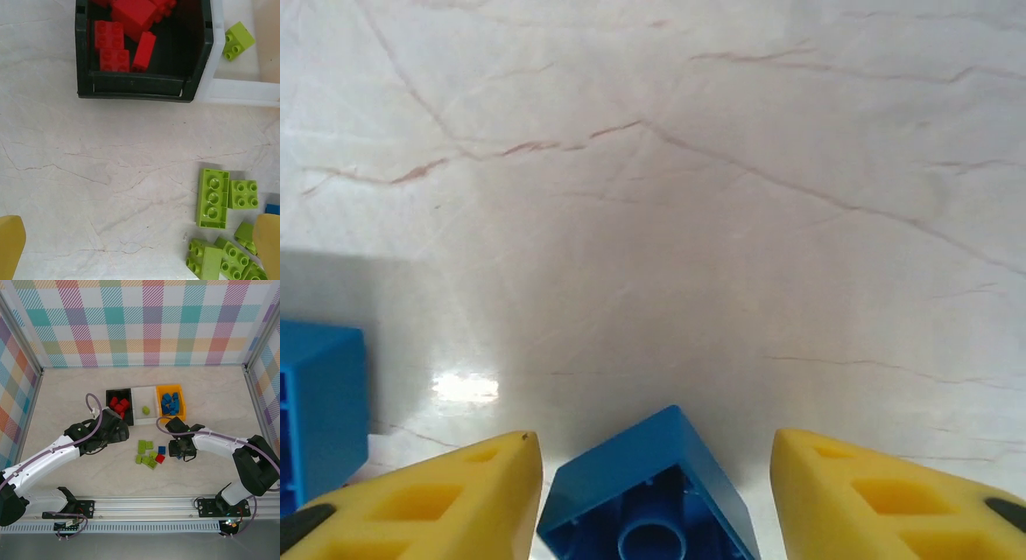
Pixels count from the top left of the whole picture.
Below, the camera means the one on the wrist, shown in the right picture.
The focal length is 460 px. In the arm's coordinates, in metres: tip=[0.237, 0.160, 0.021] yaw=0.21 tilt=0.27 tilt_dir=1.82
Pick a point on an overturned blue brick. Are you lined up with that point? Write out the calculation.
Overturned blue brick: at (648, 501)
Spot straight below the gripper: (655, 455)
Offset right in the picture ≈ -0.002 m
Offset up in the picture ≈ -0.005 m
Picture right, in the arm's axes = (cos(yaw), sin(yaw)) = (cos(0.21), sin(0.21)) = (0.978, 0.208)
Picture up, in the arm's axes = (-sin(yaw), cos(yaw)) = (-0.208, 0.978)
Move = offset right × picture right + offset up × picture up = -0.002 × (0.978, 0.208) + (-0.005) × (-0.208, 0.978) = (-0.001, -0.005) m
Target = tip + move = (0.237, 0.160) + (-0.001, -0.005) = (0.236, 0.155) m
Distance to move = √((-0.001)² + (-0.005)²) = 0.005 m
Lined up (within 0.02 m)? 0.005 < 0.02, so yes
